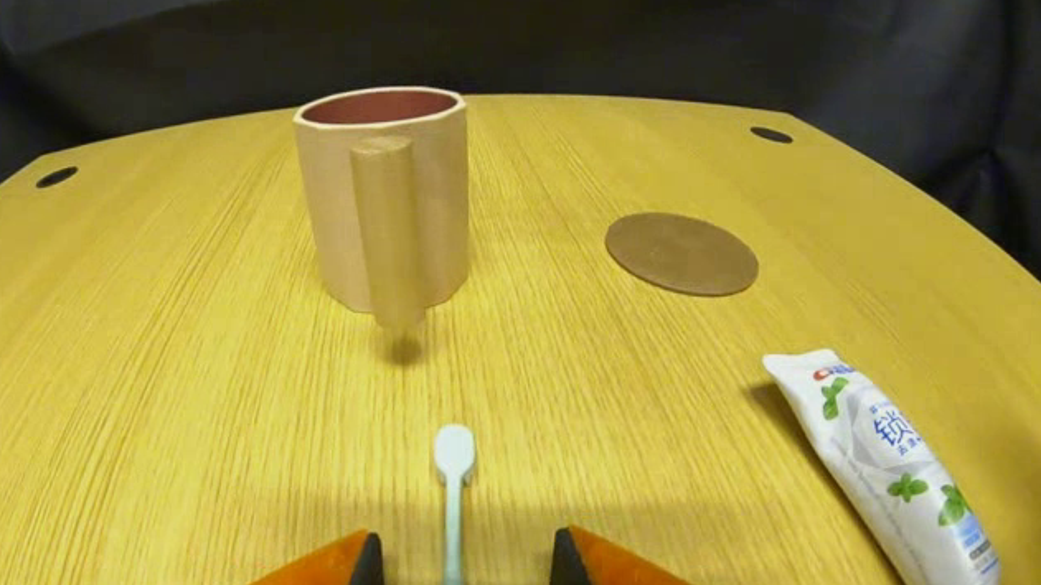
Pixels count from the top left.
1. To place the toothpaste tube at the round brown coaster at x=678, y=254, which direction across the image would it travel, left or right? Format: JSON
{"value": "left"}
2. To reach the round brown coaster at x=678, y=254, does the beige handled cup need to go left or right, judging by the image? Format: JSON
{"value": "right"}
3. Is the 4 centimetres opening of the gripper too small for the beige handled cup? Format: JSON
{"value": true}
4. compared to the toothpaste tube, is the round brown coaster at x=678, y=254 farther from or closer to the camera? Format: JSON
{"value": "farther"}
5. Toward the beige handled cup: does the round brown coaster at x=678, y=254 go closer to the camera or farther from the camera? Format: JSON
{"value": "closer"}
6. vertically in the picture, does the toothpaste tube go down or up to reach the beige handled cup? Format: JSON
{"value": "up"}
